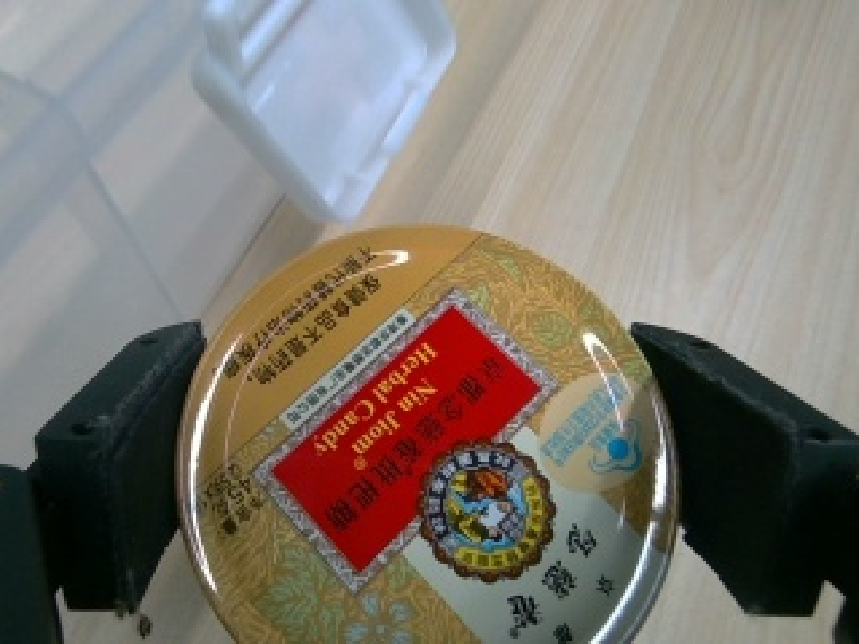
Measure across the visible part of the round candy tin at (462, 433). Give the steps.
Real size ≈ 6.5 cm
Edges: (183, 433), (669, 433)
Apparent size = 669 - 183 = 486 px
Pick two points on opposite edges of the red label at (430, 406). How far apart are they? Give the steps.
Real size ≈ 3.3 cm
Edges: (315, 522), (493, 343)
Apparent size = √((493 - 315)² + (522 - 343)²) = 252 px
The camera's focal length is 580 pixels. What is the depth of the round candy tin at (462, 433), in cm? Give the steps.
Depth = focal length · real size / apparent size = 580 · 6.5 / 486 = 7.8 cm
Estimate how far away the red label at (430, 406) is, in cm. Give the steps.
Depth = focal length · real size / apparent size = 580 · 3.3 / 252 = 7.6 cm
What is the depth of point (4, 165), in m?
0.203
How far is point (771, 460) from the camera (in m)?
0.068
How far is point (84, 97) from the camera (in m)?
0.216
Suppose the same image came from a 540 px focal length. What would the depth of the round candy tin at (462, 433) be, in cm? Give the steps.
Depth = focal length · real size / apparent size = 540 · 6.5 / 486 = 7.2 cm
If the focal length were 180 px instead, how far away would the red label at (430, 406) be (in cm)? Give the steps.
Depth = focal length · real size / apparent size = 180 · 3.3 / 252 = 2.4 cm
